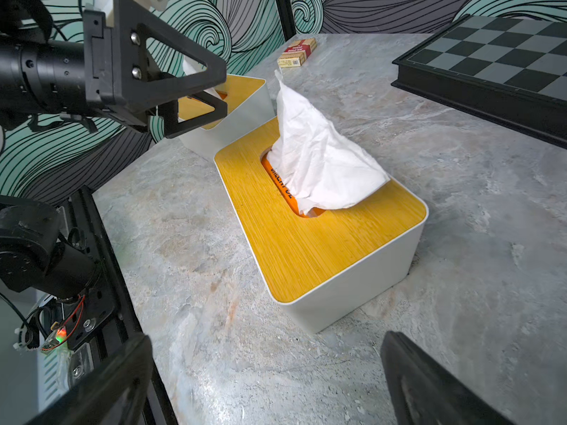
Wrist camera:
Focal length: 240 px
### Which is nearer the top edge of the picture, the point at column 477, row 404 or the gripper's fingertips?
the gripper's fingertips

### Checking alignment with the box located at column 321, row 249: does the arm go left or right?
right

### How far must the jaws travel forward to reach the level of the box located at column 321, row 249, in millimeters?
86

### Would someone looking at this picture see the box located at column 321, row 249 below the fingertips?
no

